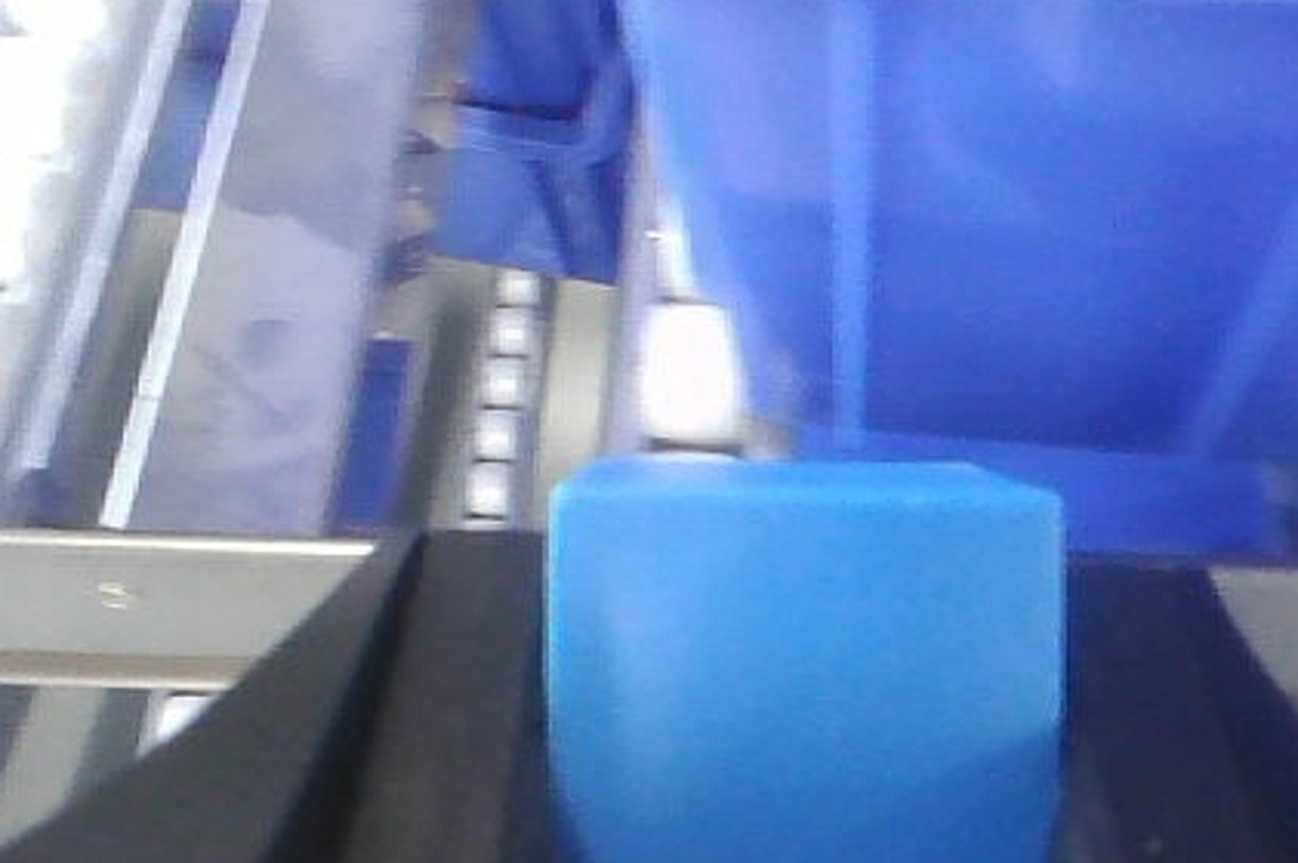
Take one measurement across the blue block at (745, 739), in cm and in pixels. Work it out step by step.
Real span ~ 3.3 cm
Edges: (550, 739), (1059, 739)
Span in pixels = 1059 - 550 = 509 px
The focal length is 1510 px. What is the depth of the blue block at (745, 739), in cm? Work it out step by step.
Depth = focal length * real span / span in pixels = 1510 * 3.3 / 509 = 9.8 cm
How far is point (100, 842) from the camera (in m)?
0.076
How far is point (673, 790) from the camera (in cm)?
9.9
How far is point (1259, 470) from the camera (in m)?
0.347
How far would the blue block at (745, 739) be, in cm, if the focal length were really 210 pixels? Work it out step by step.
Depth = focal length * real span / span in pixels = 210 * 3.3 / 509 = 1.4 cm
